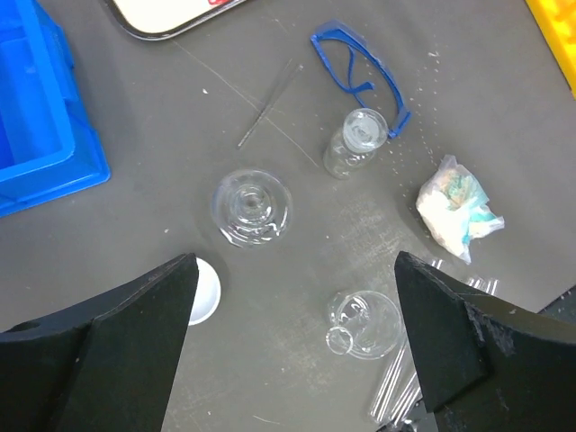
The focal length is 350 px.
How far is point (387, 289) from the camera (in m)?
0.38
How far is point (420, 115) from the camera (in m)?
0.41
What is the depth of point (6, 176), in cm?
28.0
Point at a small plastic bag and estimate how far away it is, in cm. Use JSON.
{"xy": [454, 211], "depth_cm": 35.5}
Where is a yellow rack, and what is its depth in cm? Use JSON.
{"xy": [554, 15], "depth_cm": 42.6}
